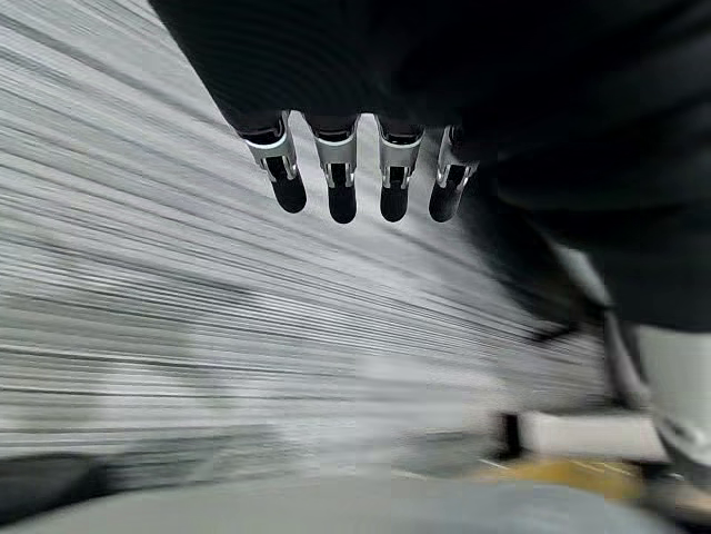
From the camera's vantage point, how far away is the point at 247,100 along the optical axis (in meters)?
0.075

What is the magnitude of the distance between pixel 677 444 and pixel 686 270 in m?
0.237

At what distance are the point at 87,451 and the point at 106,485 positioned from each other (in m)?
0.031

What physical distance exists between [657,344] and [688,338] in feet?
0.070

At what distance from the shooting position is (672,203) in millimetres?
73

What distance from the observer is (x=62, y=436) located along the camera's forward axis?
26.3 centimetres

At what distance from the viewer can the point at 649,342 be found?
20.6 centimetres

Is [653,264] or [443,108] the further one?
[653,264]

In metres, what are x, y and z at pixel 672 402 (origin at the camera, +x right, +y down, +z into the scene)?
(0.198, 0.074, 0.222)

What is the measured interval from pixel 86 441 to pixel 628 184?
0.363 meters

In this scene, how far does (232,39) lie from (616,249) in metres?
0.111

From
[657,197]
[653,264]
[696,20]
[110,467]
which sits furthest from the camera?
[110,467]

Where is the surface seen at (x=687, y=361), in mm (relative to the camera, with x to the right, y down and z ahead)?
(181, 41, 194)

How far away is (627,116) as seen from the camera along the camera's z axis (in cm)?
5.6

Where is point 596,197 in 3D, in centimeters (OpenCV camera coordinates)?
(5.0, -1.9, 7.6)

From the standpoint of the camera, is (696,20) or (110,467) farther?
(110,467)

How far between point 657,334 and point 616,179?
17.5 centimetres

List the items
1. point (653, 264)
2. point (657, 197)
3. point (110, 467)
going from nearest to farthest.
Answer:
point (657, 197) < point (653, 264) < point (110, 467)

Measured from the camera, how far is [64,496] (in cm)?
21.2

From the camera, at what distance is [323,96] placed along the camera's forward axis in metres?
0.070

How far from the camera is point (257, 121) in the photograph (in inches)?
3.38

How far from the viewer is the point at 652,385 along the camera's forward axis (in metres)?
0.231
